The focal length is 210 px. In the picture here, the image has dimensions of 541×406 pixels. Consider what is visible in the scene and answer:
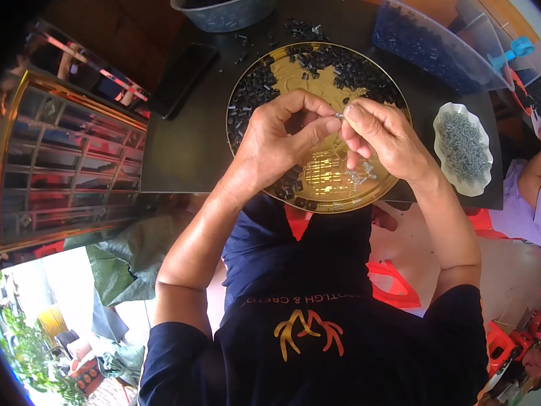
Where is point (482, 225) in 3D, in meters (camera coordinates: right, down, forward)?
(0.898, 0.085, 0.529)

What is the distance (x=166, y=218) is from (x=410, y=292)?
3.280ft

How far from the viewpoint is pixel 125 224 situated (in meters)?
0.630

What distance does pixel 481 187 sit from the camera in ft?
0.820

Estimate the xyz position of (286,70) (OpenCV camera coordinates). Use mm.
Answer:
(21, -225, 302)

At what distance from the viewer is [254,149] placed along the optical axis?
193mm

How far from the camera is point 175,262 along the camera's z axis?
26.4 cm

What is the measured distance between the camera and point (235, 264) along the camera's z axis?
0.464m

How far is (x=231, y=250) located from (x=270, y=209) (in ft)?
0.437

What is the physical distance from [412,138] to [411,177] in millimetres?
41

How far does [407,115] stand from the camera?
281 millimetres

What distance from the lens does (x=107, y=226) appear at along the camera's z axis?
61.4cm

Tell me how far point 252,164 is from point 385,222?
0.983 metres

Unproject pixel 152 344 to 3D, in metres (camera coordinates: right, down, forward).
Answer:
(-0.147, 0.165, 0.176)

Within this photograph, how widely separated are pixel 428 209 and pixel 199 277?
0.340m

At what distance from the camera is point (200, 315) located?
0.262m

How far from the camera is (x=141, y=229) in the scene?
25.54 inches

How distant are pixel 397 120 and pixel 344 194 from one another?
0.497 feet
